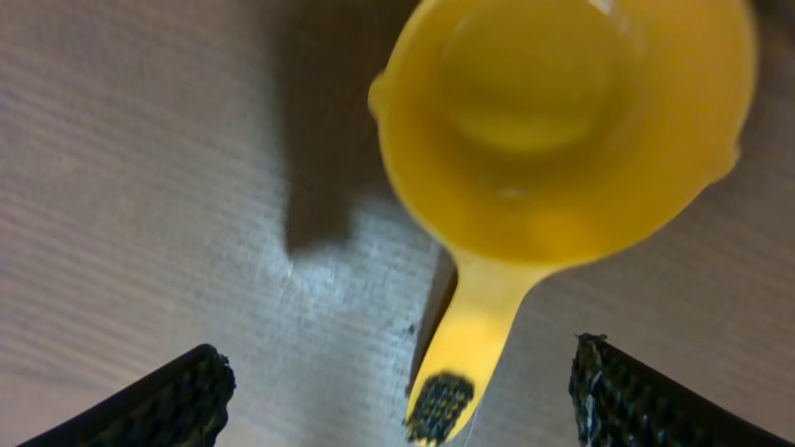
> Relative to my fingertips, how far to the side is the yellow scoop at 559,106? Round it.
The left-right offset of the yellow scoop at 559,106 with respect to the end effector is 4 cm to the right.
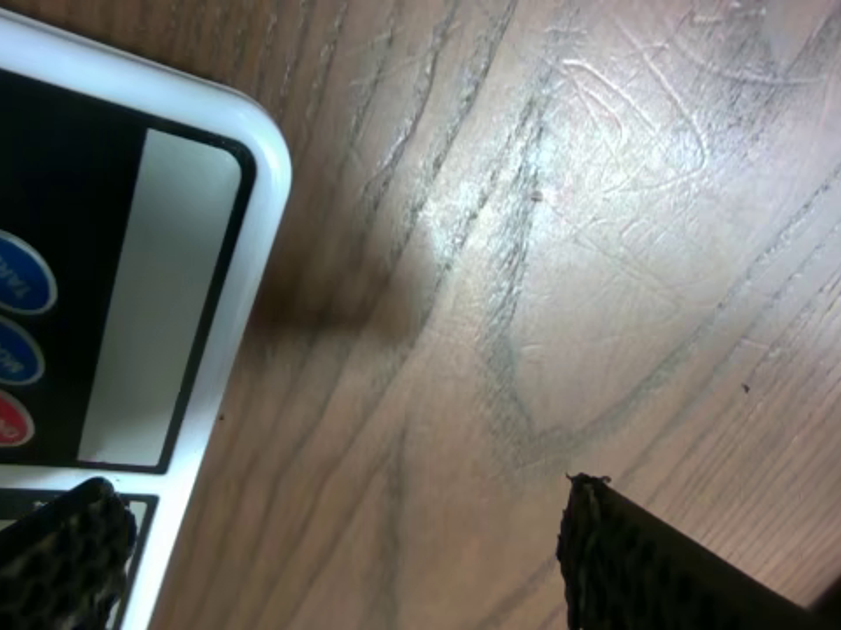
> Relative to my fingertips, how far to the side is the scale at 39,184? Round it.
The left-right offset of the scale at 39,184 with respect to the end effector is 4 cm to the left.
